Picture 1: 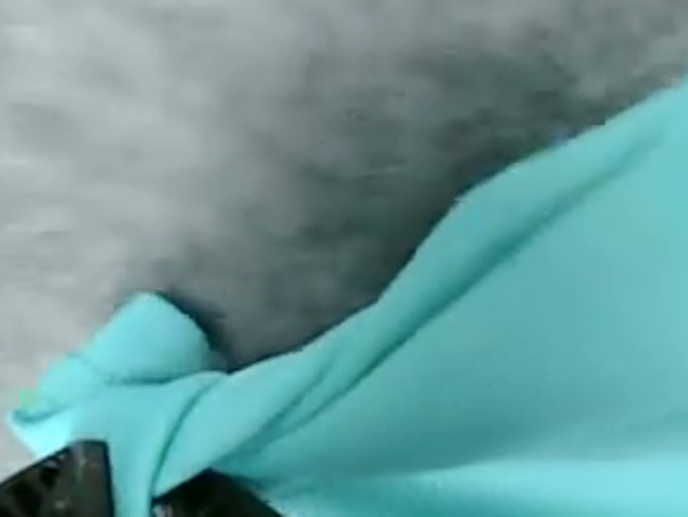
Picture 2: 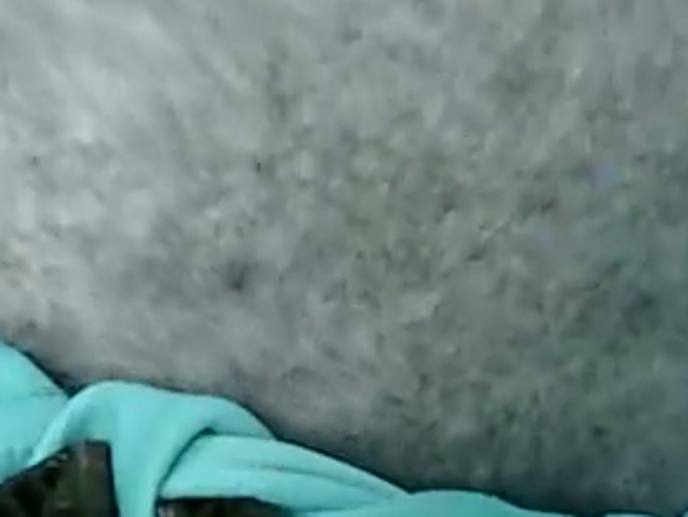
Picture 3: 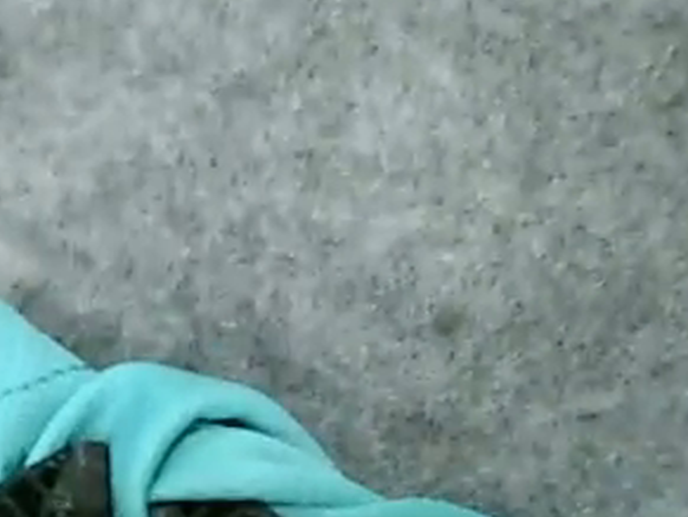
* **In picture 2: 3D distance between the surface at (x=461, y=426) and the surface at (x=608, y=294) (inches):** 0.9
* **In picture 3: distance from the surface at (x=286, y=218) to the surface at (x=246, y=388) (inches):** 1.0
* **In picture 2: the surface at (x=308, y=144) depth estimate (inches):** 4.9
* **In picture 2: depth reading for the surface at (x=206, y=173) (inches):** 4.9
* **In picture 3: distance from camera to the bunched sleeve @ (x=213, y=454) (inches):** 4.7
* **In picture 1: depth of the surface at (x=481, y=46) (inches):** 5.4
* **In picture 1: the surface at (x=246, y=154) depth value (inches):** 5.4
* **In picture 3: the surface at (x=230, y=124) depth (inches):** 5.2
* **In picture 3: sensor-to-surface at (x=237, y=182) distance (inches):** 5.2
